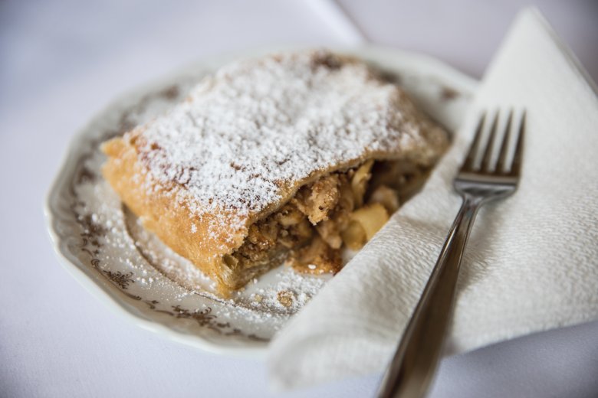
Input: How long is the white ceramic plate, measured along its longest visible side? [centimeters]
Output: 16.8
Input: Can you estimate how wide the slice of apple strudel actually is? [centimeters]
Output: 8.6
